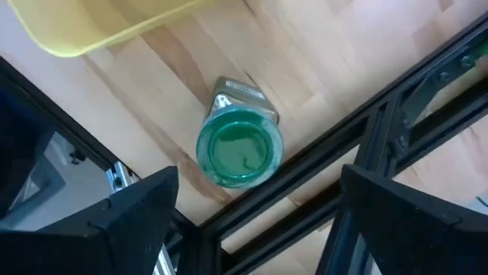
<question>Which of the black frame rail at <320, 168> and the green-lidded jar at <238, 149> has the smaller distance to the fingertips?</question>
<answer>That's the green-lidded jar.</answer>
